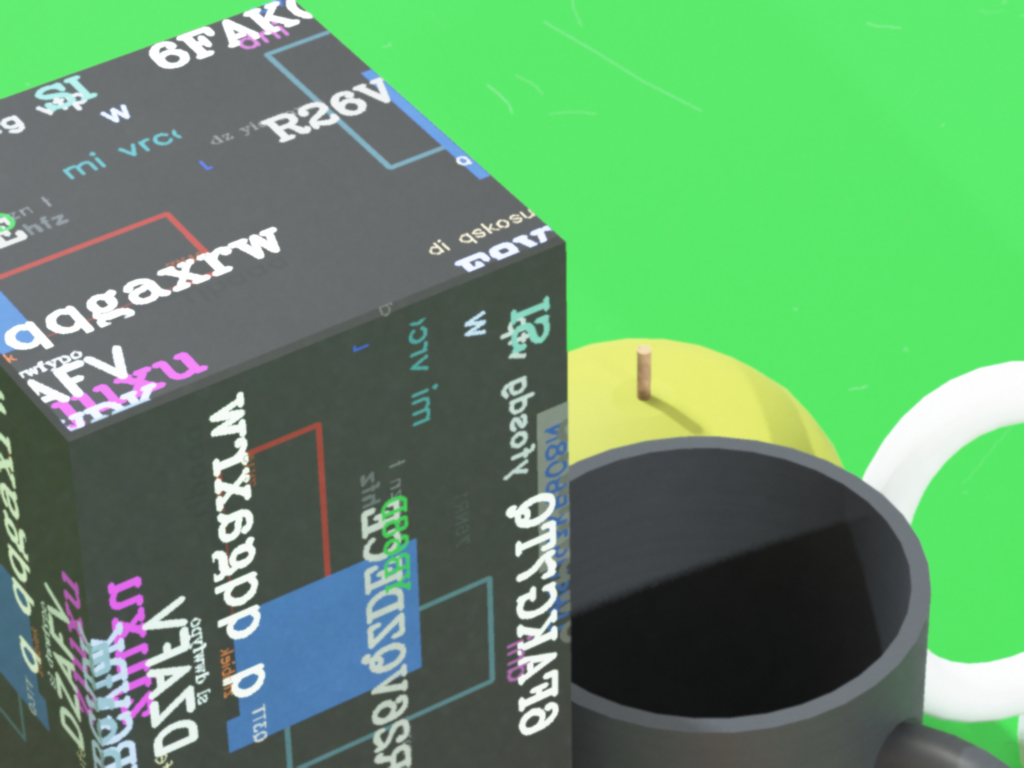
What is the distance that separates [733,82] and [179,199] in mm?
361

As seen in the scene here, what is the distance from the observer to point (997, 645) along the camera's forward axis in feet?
2.354

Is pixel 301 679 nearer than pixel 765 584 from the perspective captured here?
Yes

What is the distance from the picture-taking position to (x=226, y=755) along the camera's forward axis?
1.720ft

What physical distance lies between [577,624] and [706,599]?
0.073 ft

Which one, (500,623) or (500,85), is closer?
(500,623)

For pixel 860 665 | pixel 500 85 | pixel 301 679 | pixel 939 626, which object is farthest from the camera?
pixel 500 85

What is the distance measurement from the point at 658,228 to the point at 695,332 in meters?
0.036

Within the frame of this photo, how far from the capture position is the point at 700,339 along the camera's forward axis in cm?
79.0

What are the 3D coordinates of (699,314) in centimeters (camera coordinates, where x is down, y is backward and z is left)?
(-1.4, -79.7, -3.8)

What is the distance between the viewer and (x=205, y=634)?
0.510 m

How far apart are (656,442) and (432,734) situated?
89mm

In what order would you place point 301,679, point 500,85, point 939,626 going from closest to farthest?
point 301,679 → point 939,626 → point 500,85

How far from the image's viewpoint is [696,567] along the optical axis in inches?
24.90

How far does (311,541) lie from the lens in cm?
51.1

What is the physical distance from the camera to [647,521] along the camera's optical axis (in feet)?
2.050

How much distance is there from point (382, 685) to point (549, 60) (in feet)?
1.165

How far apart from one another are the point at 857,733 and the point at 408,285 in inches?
4.68

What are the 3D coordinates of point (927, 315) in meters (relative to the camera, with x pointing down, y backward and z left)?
(-0.014, -0.795, -0.084)

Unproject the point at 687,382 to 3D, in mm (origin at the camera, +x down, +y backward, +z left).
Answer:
(0, -668, -30)

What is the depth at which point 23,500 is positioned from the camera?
0.502 metres

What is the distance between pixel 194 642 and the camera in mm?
509

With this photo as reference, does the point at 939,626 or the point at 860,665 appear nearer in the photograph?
the point at 860,665
